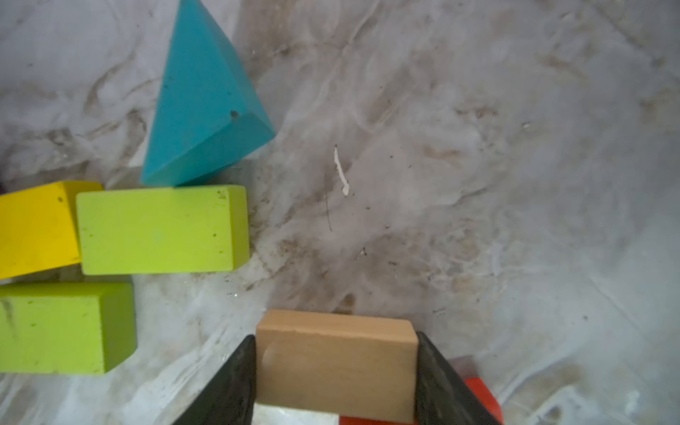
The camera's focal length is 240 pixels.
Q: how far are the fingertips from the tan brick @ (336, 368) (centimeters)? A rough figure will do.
1 centimeter
